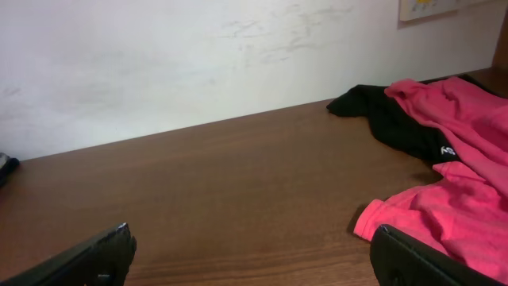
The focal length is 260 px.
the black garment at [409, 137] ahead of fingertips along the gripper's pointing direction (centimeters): 28.4
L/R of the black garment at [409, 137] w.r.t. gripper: right
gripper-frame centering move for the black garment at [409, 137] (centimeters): right: 23.7; down: 8.3
